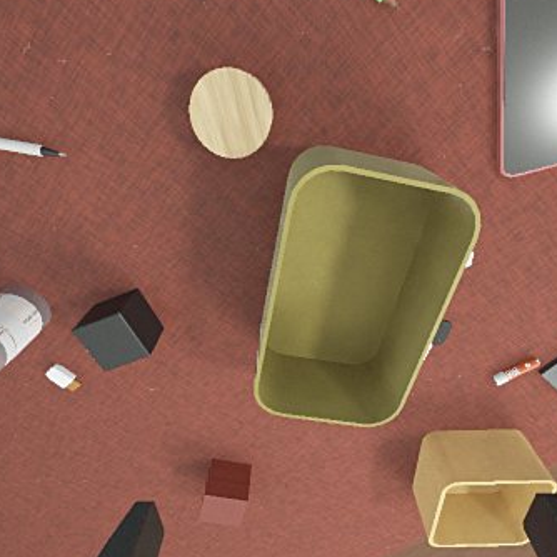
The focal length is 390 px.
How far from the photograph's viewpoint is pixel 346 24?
26.9 centimetres

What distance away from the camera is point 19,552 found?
536 mm

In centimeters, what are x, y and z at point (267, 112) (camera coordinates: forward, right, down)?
(26.8, -0.6, -10.8)

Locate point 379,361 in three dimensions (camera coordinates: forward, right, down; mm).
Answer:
(363, 98, 80)

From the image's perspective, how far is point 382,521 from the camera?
49.5 centimetres

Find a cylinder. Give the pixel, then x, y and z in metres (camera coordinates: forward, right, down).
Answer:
[230, 112], at (0.268, -0.030, -0.107)

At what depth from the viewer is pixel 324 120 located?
0.29 meters

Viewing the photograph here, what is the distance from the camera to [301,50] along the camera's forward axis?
0.905 feet

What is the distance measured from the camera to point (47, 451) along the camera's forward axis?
1.466 feet

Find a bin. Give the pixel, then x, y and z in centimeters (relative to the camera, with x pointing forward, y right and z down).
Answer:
(357, 284), at (34.4, 7.2, 0.7)

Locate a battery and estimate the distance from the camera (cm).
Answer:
[516,371], 37.3 cm

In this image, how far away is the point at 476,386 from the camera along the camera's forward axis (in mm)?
394

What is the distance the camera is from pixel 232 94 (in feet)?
0.87

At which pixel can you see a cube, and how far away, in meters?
[119, 331], 0.321 meters

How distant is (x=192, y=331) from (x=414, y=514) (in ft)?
1.28
